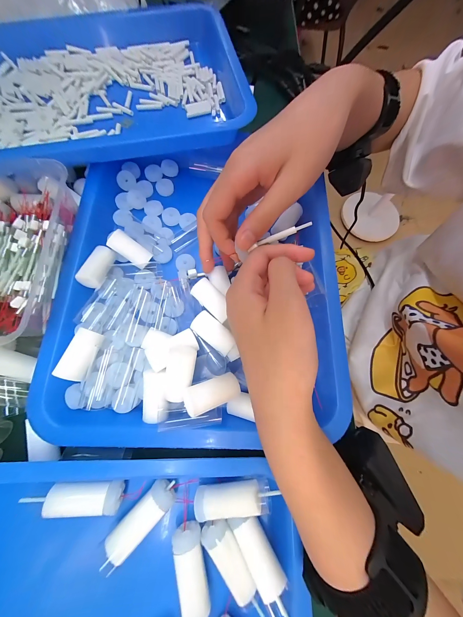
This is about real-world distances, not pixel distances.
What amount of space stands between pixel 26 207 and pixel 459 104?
461mm

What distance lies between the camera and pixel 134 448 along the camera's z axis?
0.160 meters

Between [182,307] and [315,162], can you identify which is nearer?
[315,162]

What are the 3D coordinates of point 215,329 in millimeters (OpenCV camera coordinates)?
(-14, 18, 183)

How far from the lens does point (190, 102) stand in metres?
0.257

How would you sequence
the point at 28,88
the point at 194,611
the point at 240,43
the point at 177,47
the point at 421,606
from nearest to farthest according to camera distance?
the point at 421,606 < the point at 194,611 < the point at 28,88 < the point at 177,47 < the point at 240,43

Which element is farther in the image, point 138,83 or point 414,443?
point 138,83

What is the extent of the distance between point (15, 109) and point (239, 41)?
341 mm

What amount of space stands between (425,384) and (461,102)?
11.33 inches

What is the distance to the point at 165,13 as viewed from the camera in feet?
0.948

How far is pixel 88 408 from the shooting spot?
0.174 m

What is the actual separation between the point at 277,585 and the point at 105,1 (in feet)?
2.078

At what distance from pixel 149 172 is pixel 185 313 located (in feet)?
0.621

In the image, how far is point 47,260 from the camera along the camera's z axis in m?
0.192

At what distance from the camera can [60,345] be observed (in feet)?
0.618

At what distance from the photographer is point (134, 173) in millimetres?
260

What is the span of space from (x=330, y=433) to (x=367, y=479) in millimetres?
37

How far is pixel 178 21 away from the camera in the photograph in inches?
11.58

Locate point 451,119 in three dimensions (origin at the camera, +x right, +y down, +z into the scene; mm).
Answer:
(219, -188, 209)

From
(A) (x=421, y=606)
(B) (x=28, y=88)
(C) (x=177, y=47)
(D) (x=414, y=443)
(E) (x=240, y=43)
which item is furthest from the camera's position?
(E) (x=240, y=43)

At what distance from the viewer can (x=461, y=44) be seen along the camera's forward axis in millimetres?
208

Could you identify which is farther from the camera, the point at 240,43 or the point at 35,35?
the point at 240,43

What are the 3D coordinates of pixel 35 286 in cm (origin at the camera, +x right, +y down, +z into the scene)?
(-17.2, -1.9, 18.4)
